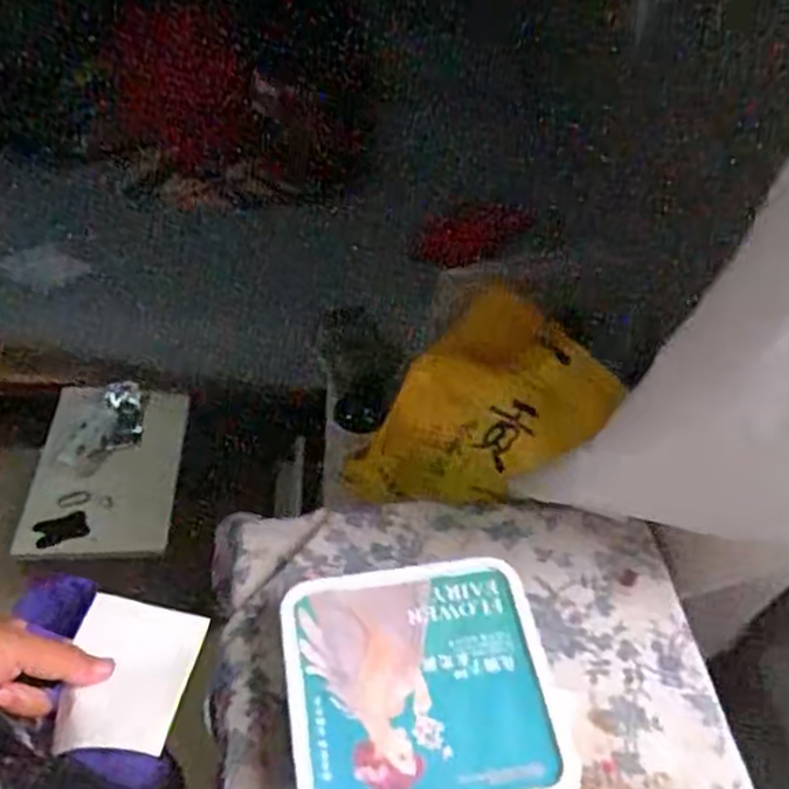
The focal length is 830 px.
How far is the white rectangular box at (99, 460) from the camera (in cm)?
139.9
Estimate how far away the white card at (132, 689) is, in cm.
52.0
